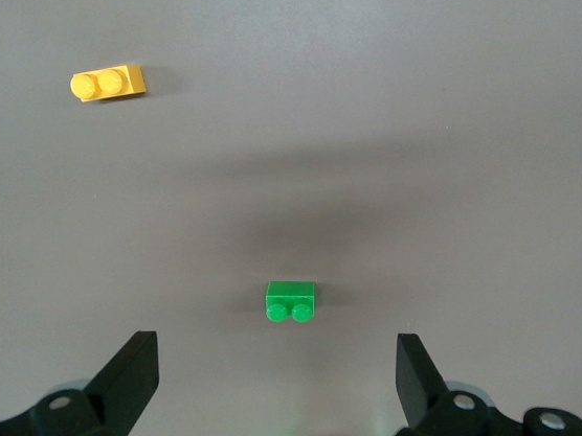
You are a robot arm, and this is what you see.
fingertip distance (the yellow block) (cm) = 40
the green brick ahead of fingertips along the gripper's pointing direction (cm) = 34
